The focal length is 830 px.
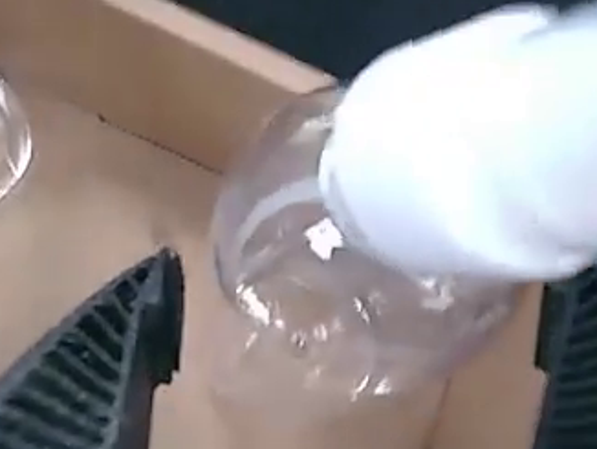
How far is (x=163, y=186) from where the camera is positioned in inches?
7.48

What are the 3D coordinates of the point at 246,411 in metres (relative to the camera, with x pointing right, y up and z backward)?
(-0.011, -0.039, -0.177)

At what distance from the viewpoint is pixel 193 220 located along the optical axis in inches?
7.42

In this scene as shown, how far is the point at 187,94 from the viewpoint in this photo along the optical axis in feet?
0.555

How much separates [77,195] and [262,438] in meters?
0.068

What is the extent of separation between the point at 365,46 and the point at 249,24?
0.030 m

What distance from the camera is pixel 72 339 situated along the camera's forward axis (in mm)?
107

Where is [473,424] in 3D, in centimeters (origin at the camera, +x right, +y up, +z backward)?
(3.5, -4.0, -17.3)

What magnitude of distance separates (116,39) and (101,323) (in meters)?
0.075

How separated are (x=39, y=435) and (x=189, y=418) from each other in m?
0.083

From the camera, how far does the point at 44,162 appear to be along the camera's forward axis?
19.1 cm

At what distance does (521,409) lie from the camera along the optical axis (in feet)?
0.521

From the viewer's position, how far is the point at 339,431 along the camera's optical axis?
0.585 ft

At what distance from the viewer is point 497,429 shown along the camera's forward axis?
163 millimetres

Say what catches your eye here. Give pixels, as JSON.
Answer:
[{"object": "capped bottle", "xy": [295, 272]}]

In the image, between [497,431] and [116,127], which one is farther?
[116,127]

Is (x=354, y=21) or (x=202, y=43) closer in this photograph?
(x=202, y=43)
